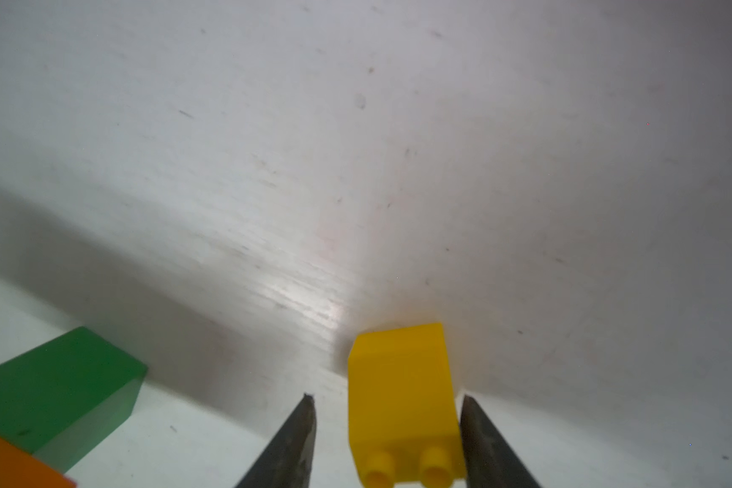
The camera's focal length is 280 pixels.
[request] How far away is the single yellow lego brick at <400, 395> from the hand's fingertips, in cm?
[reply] 2 cm
